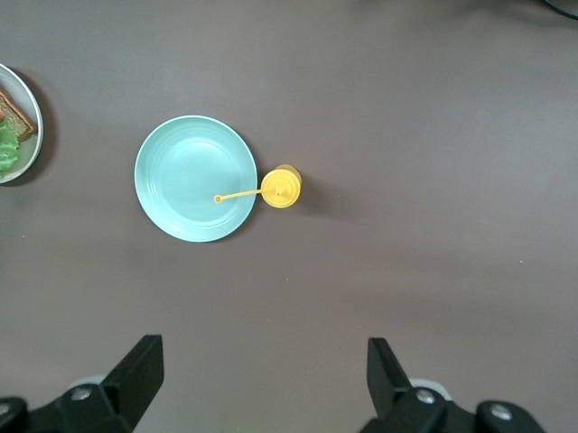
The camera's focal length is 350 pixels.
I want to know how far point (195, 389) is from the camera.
Its depth is about 64.6 cm.
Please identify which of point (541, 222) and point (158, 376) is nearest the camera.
Should be point (158, 376).
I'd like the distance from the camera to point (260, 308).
The depth is 60.7 cm.
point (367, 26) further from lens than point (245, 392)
No
